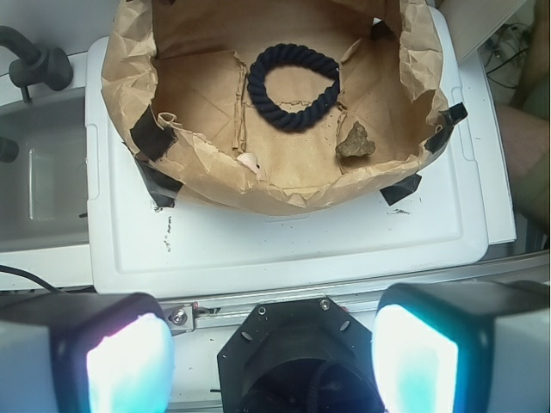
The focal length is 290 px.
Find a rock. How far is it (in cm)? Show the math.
Location: (355, 142)
Endpoints: (342, 158), (367, 134)
Size in pixels = √((367 - 342)² + (158 - 134)²) = 35 px
Physical size ≈ 3.2 cm
Distance = focal length × physical size / size in pixels = 290 × 3.2 / 35 = 26.5 cm
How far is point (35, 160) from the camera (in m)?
0.375
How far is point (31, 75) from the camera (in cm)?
28.7
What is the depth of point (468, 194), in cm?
27.9
